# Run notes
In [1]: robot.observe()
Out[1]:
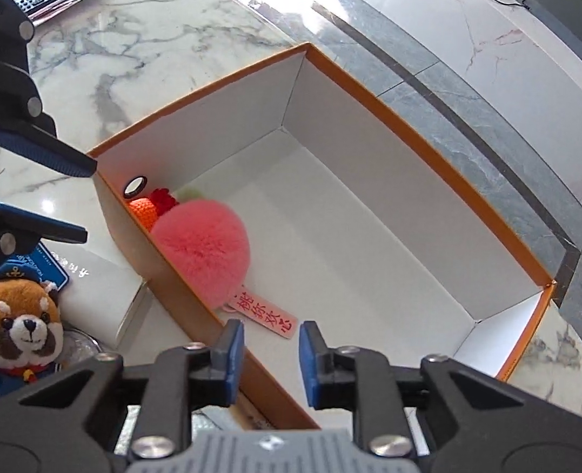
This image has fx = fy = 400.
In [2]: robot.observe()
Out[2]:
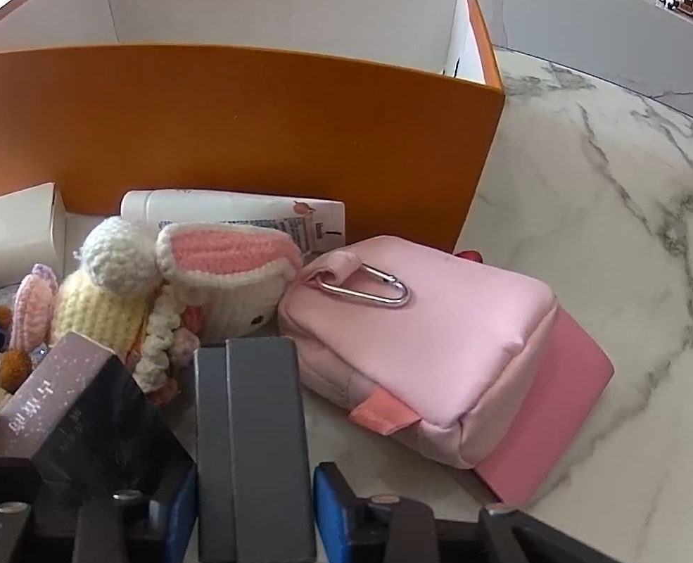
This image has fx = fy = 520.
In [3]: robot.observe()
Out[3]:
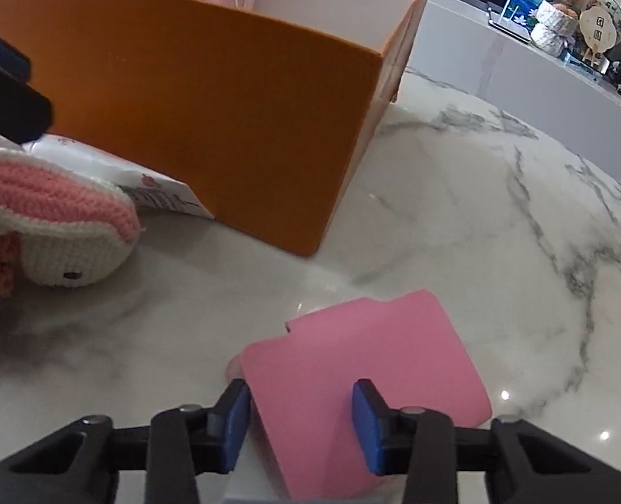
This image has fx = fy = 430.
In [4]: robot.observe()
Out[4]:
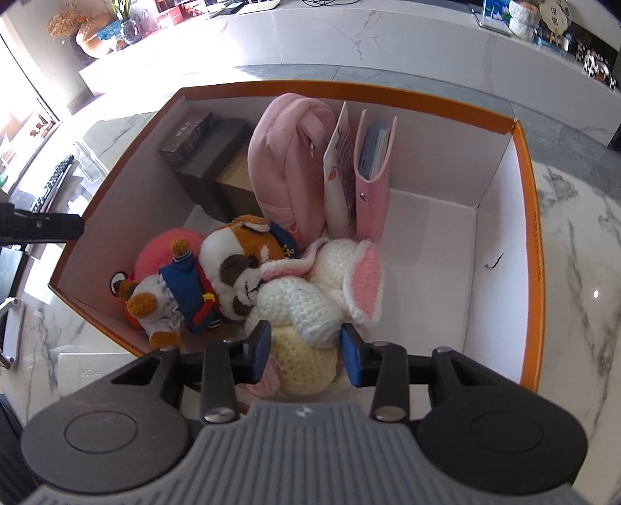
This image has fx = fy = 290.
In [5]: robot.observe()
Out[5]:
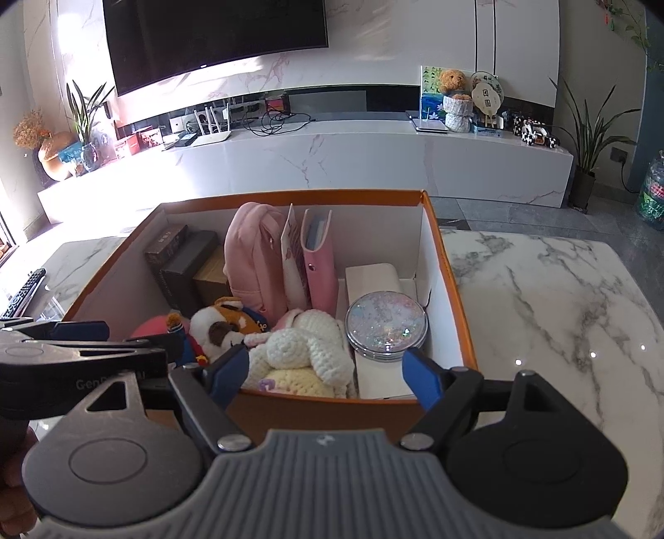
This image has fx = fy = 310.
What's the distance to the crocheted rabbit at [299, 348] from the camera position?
210 mm
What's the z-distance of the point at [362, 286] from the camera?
315 mm
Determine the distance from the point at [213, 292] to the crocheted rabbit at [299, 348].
140 mm
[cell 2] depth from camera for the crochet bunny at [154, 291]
191 mm
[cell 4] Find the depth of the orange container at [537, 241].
116 mm
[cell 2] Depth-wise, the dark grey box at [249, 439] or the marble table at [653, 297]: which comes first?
the dark grey box
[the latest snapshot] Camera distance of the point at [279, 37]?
1067 mm
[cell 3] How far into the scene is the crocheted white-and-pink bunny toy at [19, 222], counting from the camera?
138 mm
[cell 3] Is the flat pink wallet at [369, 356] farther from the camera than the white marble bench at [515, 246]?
no
